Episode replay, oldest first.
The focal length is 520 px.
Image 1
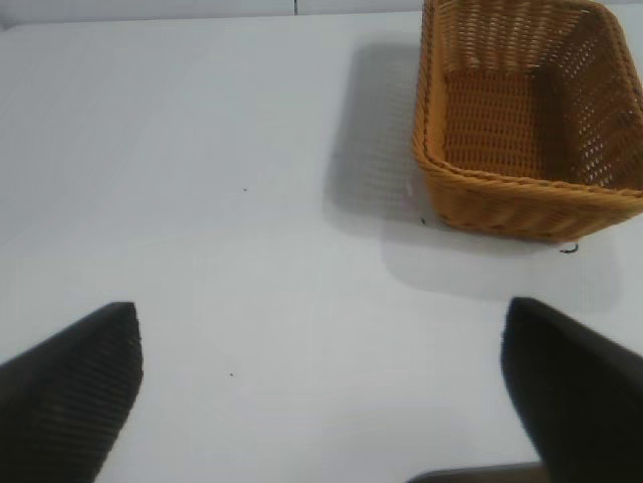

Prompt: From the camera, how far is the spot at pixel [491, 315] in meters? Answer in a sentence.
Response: The range from the camera to the spot at pixel [491, 315] is 0.388 m.

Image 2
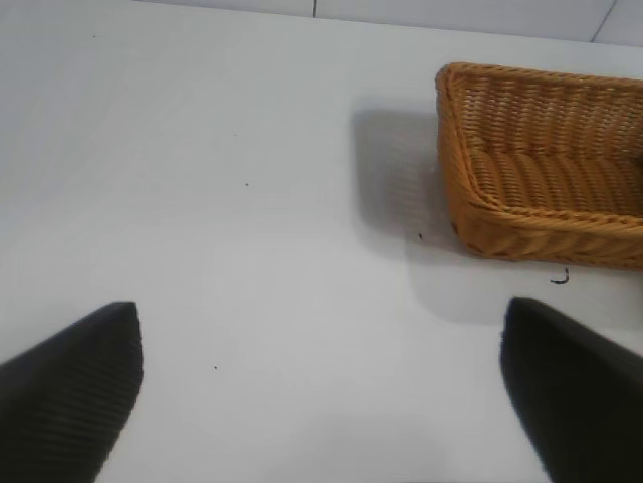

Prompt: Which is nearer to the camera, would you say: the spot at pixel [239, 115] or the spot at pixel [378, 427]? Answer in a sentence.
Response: Of the spot at pixel [239, 115] and the spot at pixel [378, 427], the camera is closer to the spot at pixel [378, 427].

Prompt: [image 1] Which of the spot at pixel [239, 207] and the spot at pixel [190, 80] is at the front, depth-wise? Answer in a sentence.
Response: For the spot at pixel [239, 207] versus the spot at pixel [190, 80], closer to the camera is the spot at pixel [239, 207].

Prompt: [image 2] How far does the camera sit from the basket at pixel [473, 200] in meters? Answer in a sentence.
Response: The camera sees the basket at pixel [473, 200] at a depth of 0.350 m.

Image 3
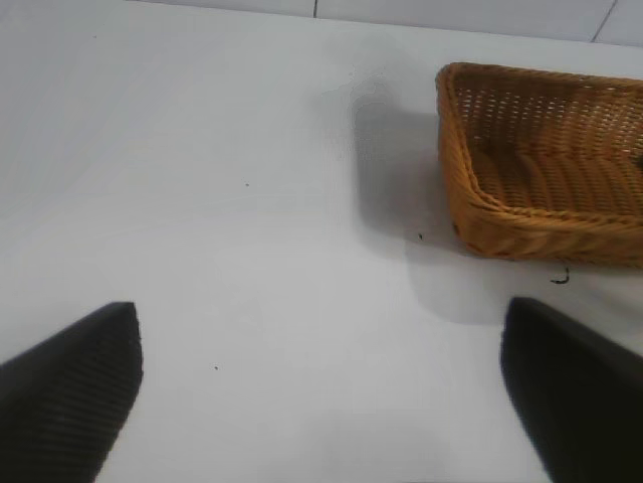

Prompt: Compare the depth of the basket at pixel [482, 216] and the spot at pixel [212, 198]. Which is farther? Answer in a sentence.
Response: Measured from the camera, the farther of the basket at pixel [482, 216] and the spot at pixel [212, 198] is the spot at pixel [212, 198].

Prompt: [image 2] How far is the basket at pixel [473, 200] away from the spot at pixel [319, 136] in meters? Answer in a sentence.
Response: The estimated distance from the spot at pixel [319, 136] to the basket at pixel [473, 200] is 0.182 m.

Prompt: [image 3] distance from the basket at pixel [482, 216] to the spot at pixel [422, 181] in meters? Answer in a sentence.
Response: Measured point to point, the basket at pixel [482, 216] and the spot at pixel [422, 181] are 0.116 m apart.

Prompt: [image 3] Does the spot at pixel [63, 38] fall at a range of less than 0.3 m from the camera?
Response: No

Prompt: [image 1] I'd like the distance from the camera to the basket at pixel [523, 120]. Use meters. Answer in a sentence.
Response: The basket at pixel [523, 120] sits 0.511 m from the camera.

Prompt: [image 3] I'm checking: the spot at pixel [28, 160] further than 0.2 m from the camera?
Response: Yes

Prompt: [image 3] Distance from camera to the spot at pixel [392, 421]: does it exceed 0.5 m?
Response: No

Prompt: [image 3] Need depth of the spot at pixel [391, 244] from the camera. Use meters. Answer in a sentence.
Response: The camera sees the spot at pixel [391, 244] at a depth of 0.411 m.

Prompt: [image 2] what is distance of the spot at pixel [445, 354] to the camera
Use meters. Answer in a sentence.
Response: From the look of it, the spot at pixel [445, 354] is 0.355 m from the camera.

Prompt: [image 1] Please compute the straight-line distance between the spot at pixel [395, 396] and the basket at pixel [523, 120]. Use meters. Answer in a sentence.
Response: The direct distance between the spot at pixel [395, 396] and the basket at pixel [523, 120] works out to 0.308 m.

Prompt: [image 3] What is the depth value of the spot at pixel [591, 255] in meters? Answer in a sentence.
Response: Looking through the camera, the spot at pixel [591, 255] is about 0.391 m away.

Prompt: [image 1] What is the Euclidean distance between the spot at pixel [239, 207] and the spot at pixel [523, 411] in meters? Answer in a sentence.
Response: The distance of the spot at pixel [239, 207] from the spot at pixel [523, 411] is about 0.362 m.

